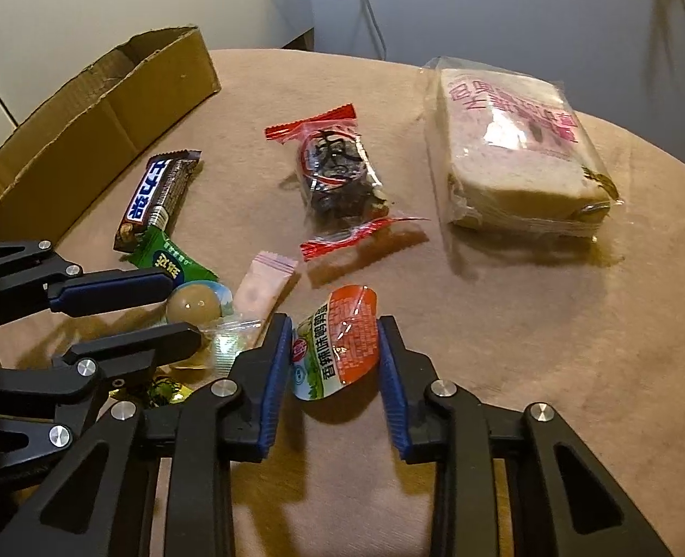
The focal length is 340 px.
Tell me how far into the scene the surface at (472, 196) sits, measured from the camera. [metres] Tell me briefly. The camera is separated from the surface at (472, 196) by 0.126m.
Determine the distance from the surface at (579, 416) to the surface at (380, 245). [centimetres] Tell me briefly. Measured point to point, the surface at (579, 416) and the surface at (380, 245) are 11.6cm apart.
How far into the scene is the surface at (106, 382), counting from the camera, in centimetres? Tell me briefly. The surface at (106, 382) appears at a camera distance of 9.2cm.
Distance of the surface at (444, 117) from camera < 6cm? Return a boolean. False
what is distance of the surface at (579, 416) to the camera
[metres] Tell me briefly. The z-distance from the camera to the surface at (579, 416) is 0.098m.
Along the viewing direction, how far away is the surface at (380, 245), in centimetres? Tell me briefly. Seen from the camera, the surface at (380, 245) lies at a depth of 15.1cm.
